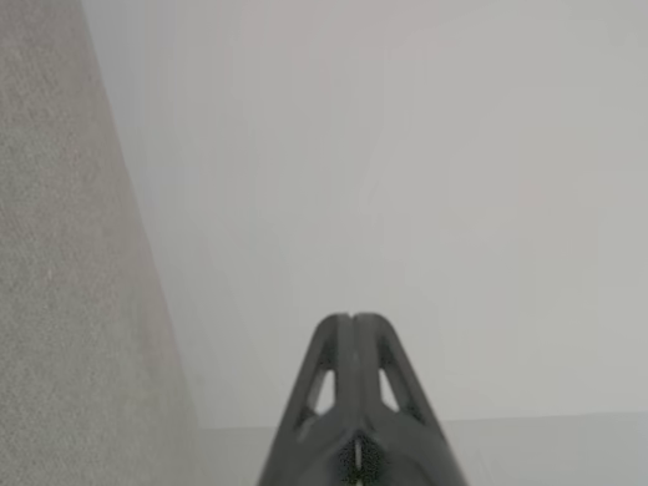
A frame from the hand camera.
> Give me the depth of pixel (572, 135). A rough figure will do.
The depth is 56 centimeters.
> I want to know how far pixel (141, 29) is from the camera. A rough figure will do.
Depth: 55 centimeters.
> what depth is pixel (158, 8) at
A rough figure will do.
I'd say 54 centimeters.
